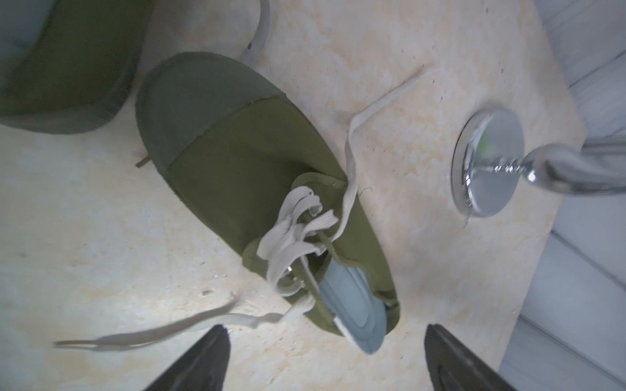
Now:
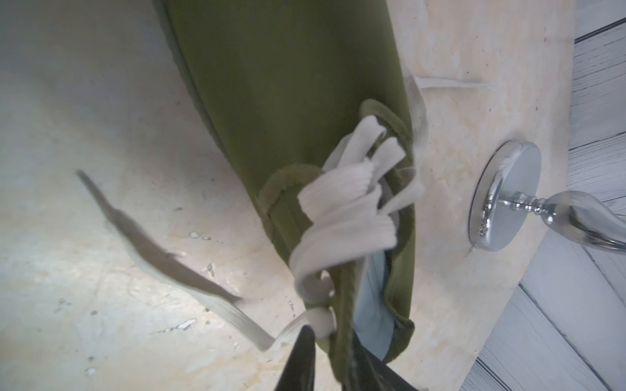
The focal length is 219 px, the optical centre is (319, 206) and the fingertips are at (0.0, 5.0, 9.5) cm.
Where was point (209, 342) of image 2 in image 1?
[245, 342]
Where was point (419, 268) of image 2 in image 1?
[409, 253]
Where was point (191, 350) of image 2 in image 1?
[235, 349]
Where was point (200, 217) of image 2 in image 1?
[217, 264]
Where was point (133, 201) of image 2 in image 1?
[176, 267]
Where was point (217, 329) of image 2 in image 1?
[247, 333]
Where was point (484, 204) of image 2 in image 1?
[462, 179]
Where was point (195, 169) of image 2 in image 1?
[206, 237]
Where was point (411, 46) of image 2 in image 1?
[339, 90]
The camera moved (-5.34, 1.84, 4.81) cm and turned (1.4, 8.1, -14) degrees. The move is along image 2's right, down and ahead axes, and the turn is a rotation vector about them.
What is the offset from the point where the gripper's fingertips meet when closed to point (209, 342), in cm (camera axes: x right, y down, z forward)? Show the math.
Same point in image 1: (245, 342)
Lens distortion: small, but non-square pixels can throw off triangulation
Depth by eye ≈ 13.7 cm
Right of the camera ≈ -6.9 cm
Down from the camera ≈ 8.0 cm
From the fingertips = (right, down, depth) − fingertips = (-6.9, 8.0, 13.7) − (0.0, 5.0, 9.5) = (-6.9, 3.0, 4.2) cm
Between the fingers? no
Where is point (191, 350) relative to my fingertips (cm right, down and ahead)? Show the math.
Same point in image 1: (235, 349)
Lens distortion: small, but non-square pixels can throw off triangulation
Depth by eye ≈ 13.2 cm
Right of the camera ≈ -7.8 cm
Down from the camera ≈ 8.2 cm
From the fingertips = (right, down, depth) − fingertips = (-7.8, 8.2, 13.2) − (0.0, 5.0, 9.5) = (-7.8, 3.2, 3.7) cm
Between the fingers? no
